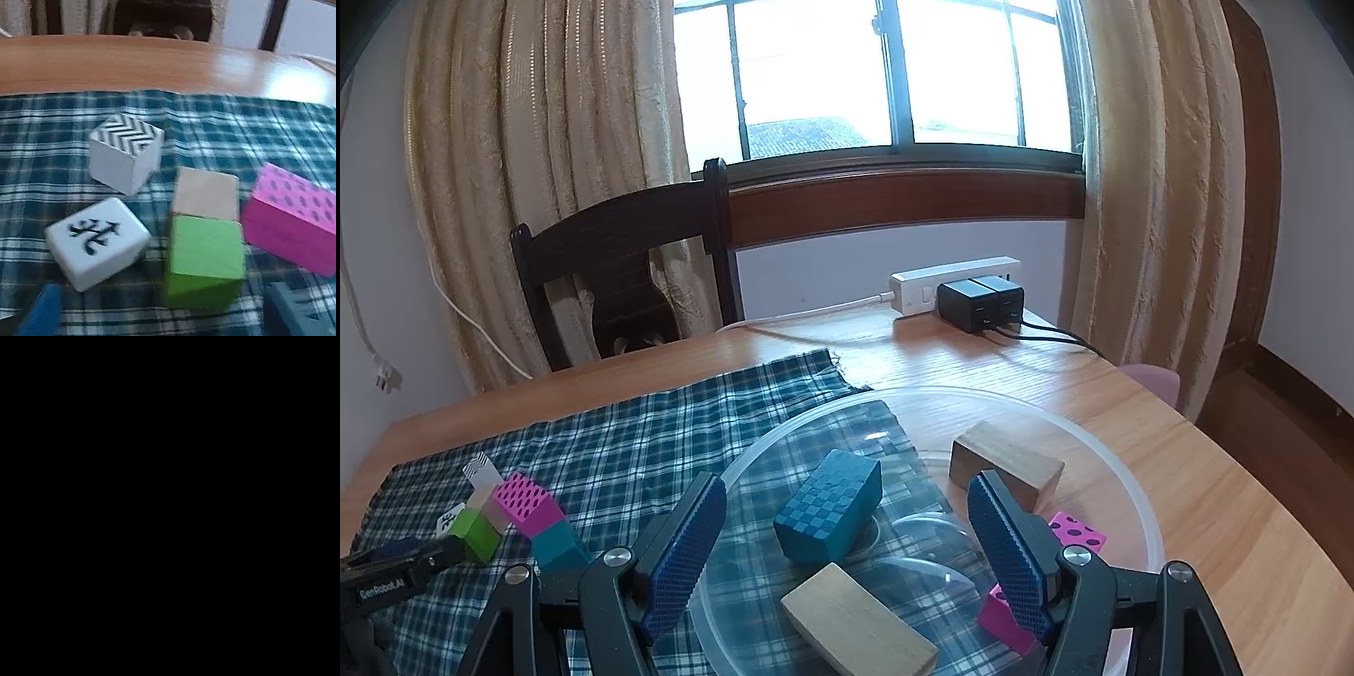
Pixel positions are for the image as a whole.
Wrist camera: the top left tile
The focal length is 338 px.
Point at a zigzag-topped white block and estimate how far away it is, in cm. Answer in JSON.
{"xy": [126, 152], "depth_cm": 17.0}
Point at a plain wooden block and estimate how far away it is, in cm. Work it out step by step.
Pixel: (206, 192)
Edges: (174, 190), (238, 198)
Span in the image = √((238 − 174)² + (198 − 190)²) = 64 px
True span ≈ 3.0 cm
Depth = focal length × true span / span in the image = 338 × 3.0 / 64 = 15.8 cm
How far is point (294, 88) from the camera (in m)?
0.33
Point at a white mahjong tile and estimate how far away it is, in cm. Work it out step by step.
Pixel: (97, 241)
Edges: (57, 264), (138, 219)
Span in the image = √((138 − 57)² + (264 − 219)²) = 93 px
True span ≈ 4.1 cm
Depth = focal length × true span / span in the image = 338 × 4.1 / 93 = 14.9 cm
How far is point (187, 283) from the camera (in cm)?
12.9
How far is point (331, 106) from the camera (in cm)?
29.6
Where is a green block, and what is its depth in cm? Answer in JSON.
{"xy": [204, 263], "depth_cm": 12.9}
